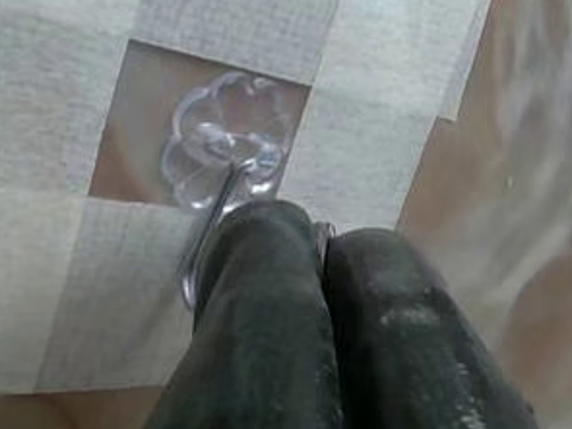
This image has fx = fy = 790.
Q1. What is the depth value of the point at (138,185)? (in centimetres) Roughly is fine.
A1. Roughly 12cm.

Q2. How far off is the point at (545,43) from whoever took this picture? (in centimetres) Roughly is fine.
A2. Roughly 16cm.

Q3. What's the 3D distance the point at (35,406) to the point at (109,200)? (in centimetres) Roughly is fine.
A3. Roughly 4cm.

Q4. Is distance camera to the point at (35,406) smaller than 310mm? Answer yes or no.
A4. Yes.

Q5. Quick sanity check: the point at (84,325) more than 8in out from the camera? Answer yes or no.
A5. No.

